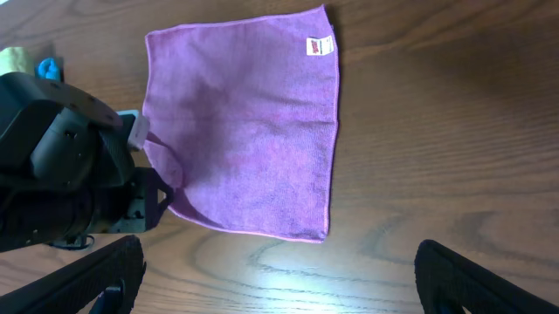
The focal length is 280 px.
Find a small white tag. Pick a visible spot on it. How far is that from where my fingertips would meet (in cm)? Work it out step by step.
Where the fingertips would meet: at (276, 259), depth: about 9.5 cm
Small white tag: at (319, 46), depth: about 35.1 cm
Ahead = object depth - fingertip depth = 35.1 - 9.5 = 25.6 cm
Right of the fingertips: about 5.3 cm
Down from the fingertips: about -17.0 cm
Distance = sqrt(ahead^2 + right^2 + down^2) = sqrt(25.6^2 + 5.3^2 + (-17.0)^2) = 31.2 cm
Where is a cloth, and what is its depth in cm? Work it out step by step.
Location: (241, 100)
Opposite edges: (238, 232), (242, 21)
Size in the image = sqrt((242 - 238)^2 + (232 - 21)^2) = 211 px
Physical size: about 29.1 cm
Distance from the camera = focal length * physical size / size in the image = 280 * 29.1 / 211 = 38.6 cm
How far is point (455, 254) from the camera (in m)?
0.079
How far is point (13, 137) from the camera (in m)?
0.166
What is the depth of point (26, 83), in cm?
17.5
